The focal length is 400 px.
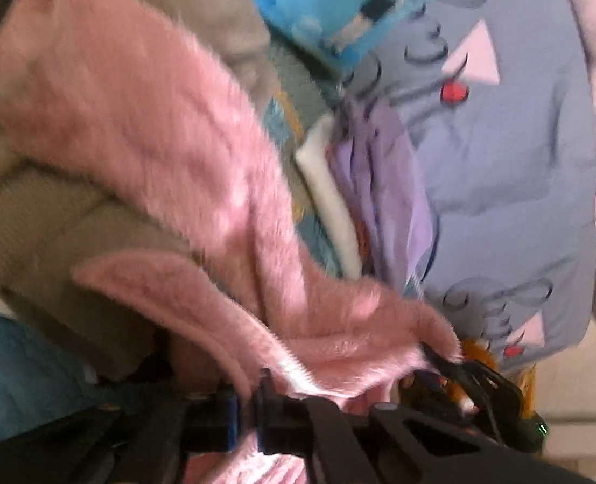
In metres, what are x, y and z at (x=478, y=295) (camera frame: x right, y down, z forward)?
(0.374, 0.100, 0.756)

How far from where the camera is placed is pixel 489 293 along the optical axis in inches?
29.50

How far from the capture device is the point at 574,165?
1.909 feet

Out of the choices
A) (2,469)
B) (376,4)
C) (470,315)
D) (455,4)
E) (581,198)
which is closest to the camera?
(2,469)

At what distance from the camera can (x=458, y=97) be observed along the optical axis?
1.894ft

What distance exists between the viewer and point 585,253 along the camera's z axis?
0.656m

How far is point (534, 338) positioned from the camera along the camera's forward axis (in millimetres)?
782

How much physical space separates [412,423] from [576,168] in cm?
71.6

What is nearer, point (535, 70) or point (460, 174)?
point (535, 70)

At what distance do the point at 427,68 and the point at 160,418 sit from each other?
2.036ft

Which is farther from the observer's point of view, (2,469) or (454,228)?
(454,228)

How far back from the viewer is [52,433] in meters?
0.067

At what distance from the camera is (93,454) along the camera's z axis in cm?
6.4

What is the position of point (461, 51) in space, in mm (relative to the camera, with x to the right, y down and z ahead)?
(263, -299, 538)

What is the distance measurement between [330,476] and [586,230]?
806 mm

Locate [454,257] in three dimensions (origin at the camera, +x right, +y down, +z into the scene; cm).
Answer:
(30.1, 2.4, 72.7)

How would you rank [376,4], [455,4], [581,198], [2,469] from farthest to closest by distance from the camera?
[581,198] > [455,4] > [376,4] > [2,469]

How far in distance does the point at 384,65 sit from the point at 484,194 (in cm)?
27.8

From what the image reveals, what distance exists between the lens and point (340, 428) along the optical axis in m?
0.081

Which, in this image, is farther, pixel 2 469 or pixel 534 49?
pixel 534 49

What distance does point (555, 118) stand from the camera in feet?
1.811

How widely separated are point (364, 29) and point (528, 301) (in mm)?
626

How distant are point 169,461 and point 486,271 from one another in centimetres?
77.2
